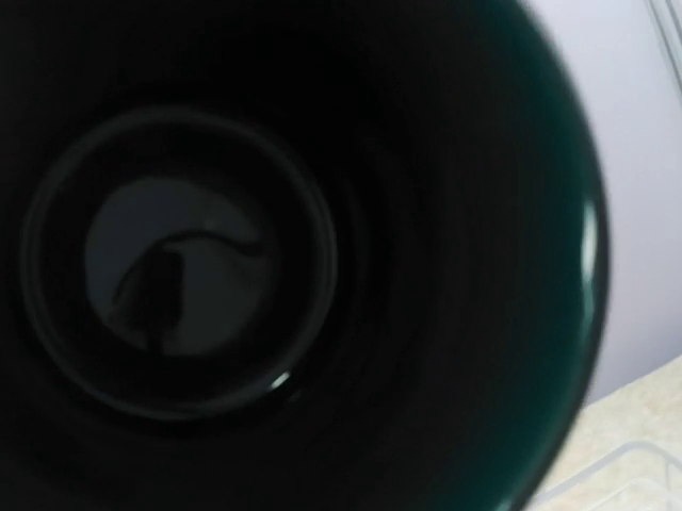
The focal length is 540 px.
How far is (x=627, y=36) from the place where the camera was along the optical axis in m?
0.602

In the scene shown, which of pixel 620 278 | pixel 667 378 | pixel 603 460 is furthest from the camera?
pixel 620 278

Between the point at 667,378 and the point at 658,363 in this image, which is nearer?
the point at 667,378

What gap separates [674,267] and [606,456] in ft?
0.944

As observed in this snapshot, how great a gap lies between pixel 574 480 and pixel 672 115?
469 millimetres

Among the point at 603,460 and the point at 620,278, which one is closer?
the point at 603,460

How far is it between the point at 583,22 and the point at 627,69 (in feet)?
0.269

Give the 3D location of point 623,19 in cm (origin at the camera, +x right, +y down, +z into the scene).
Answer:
(35.9, -29.5, 59.8)

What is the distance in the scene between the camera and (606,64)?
607 millimetres

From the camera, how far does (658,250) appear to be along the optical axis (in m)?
0.655

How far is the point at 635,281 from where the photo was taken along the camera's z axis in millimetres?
660

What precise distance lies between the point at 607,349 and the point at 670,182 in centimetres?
23.6

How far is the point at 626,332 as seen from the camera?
672mm

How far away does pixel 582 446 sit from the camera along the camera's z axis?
569mm

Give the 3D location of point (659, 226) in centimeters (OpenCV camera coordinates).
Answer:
(42.3, -3.9, 64.9)

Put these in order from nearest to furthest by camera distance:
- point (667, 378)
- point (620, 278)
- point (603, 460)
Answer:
1. point (603, 460)
2. point (667, 378)
3. point (620, 278)

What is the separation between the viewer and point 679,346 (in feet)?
2.238

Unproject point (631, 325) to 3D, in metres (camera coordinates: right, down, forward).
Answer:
(0.395, 0.093, 0.670)

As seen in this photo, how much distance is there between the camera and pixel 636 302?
0.665m

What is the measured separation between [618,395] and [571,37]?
17.48 inches

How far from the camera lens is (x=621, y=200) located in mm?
639

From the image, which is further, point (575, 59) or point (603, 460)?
point (575, 59)
